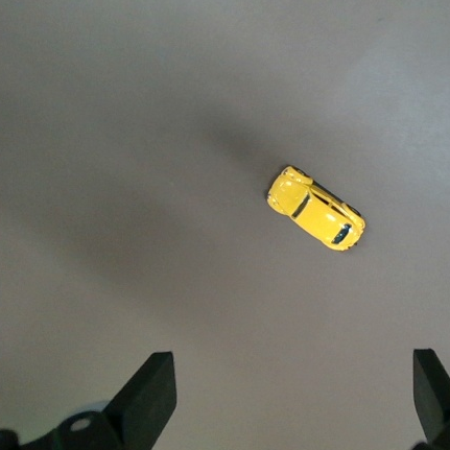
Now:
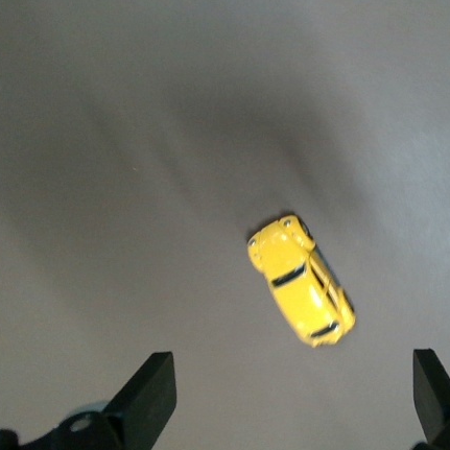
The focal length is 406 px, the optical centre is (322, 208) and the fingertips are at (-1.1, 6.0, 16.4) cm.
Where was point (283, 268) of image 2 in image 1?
[295, 203]
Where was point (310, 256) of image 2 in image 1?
[311, 187]
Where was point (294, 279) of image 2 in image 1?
[304, 206]
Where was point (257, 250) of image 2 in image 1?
[274, 200]
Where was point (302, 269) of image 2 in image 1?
[307, 198]
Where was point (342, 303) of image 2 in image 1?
[349, 212]
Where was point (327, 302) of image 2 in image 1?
[335, 213]
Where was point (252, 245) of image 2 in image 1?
[269, 199]
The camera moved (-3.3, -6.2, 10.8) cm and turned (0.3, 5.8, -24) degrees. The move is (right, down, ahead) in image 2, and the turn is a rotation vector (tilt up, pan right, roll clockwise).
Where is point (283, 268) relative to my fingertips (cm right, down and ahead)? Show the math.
In image 1: (295, 203)
Lens distortion: small
Corrected for the turn = (295, 203) rotated by (-0.3, -5.8, 24) degrees = (259, 186)
Disparity in y = 186 − 268 = -82 px
Pixels from centre = 186 − 208 = -22 px
Depth = (focal length × move down − pixels from centre × move ahead) / disparity = (406 × (-6.2) − (-22) × 10.8) / (-82) = (-2517.2 − (-237.6)) / (-82) = -2279.6 / (-82) = 27.8 cm
Right of the camera = (x − centre x) × depth / focal length = (283 − 322) × 27.8 / 406 = -2.7 cm
Down from the camera = (y − centre y) × depth / focal length = (268 − 208) × 27.8 / 406 = 4.1 cm
Offset = (right, down, depth) − fingertips = (-2.7, 4.1, 27.8) − (-1.1, 6.0, 16.4) = (-1.6, -1.9, 11.4) cm
Between the fingers? no
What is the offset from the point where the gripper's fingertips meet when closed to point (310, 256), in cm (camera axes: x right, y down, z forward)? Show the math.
In image 1: (311, 187)
Lens distortion: small
Corrected for the turn = (311, 187) rotated by (-0.3, -5.8, 24) degrees = (280, 178)
Disparity in y = 178 − 256 = -78 px
Pixels from centre = 178 − 208 = -30 px
Depth = (focal length × move down − pixels from centre × move ahead) / disparity = (406 × (-6.2) − (-30) × 10.8) / (-78) = (-2517.2 − (-324)) / (-78) = -2193.2 / (-78) = 28.1 cm
Right of the camera = (x − centre x) × depth / focal length = (310 − 322) × 28.1 / 406 = -0.8 cm
Down from the camera = (y − centre y) × depth / focal length = (256 − 208) × 28.1 / 406 = 3.3 cm
Offset = (right, down, depth) − fingertips = (-0.8, 3.3, 28.1) − (-1.1, 6.0, 16.4) = (0.3, -2.7, 11.7) cm
Between the fingers? no
